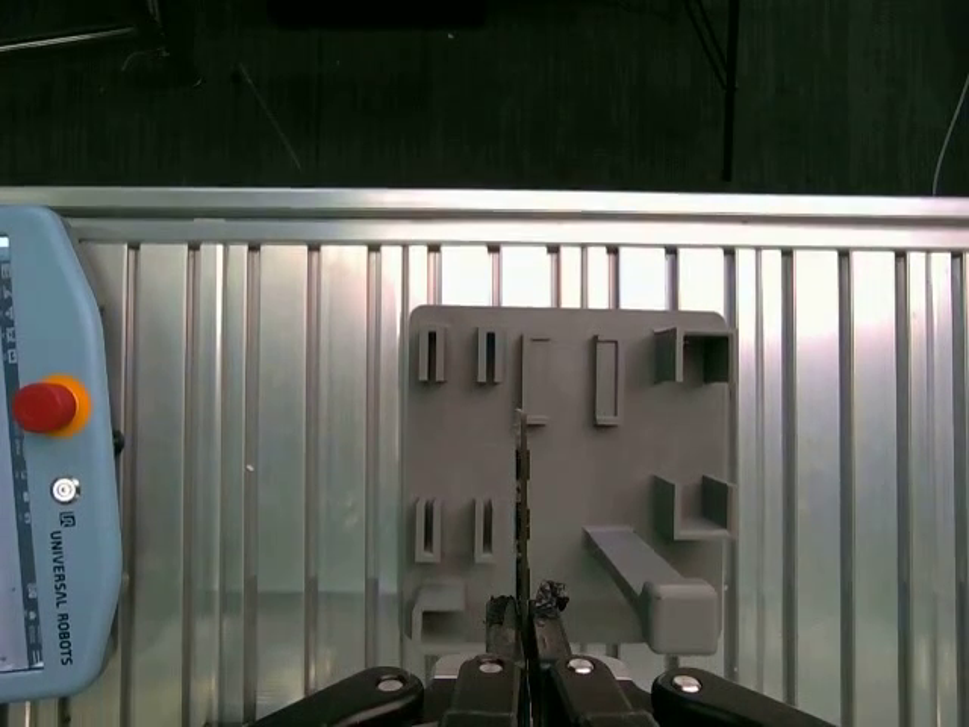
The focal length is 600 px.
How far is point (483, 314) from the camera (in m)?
0.390
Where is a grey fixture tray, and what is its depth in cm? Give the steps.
Location: (624, 393)
Edge pixels: (405, 479), (733, 486)
Apparent span = √((733 − 405)² + (486 − 479)²) = 328 px
True span ≈ 20.3 cm
Depth = focal length × true span / apparent span = 600 × 20.3 / 328 = 37.1 cm
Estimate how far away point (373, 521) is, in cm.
39.2
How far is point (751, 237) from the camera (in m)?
0.404
